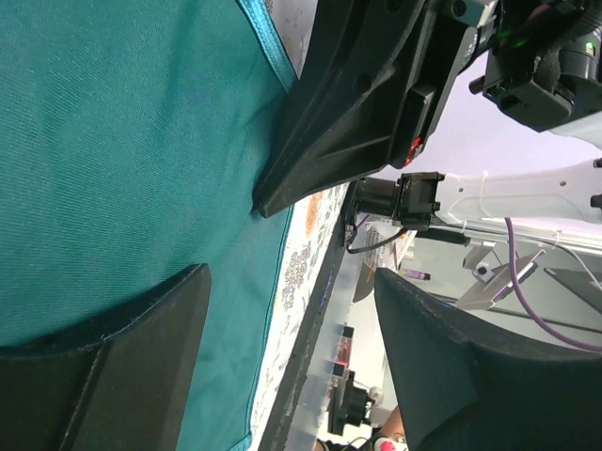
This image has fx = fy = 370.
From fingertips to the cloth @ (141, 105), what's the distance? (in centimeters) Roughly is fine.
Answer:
8 cm.
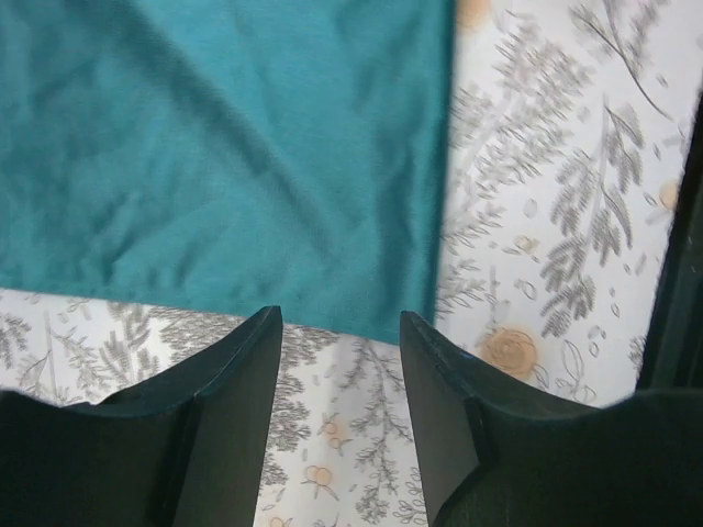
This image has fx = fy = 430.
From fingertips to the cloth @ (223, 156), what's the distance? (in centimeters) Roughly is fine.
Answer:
12 cm.
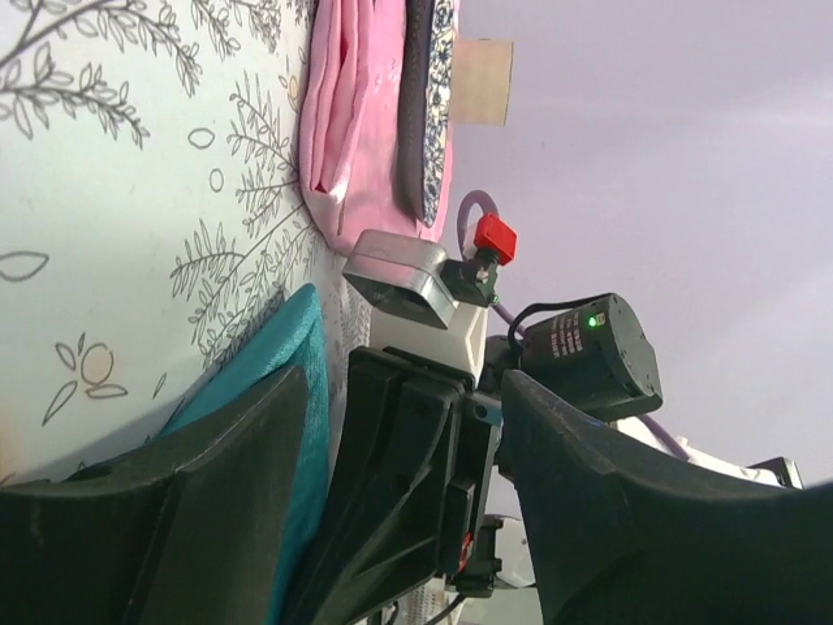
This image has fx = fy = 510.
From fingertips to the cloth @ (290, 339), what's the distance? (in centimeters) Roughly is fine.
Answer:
4 cm.
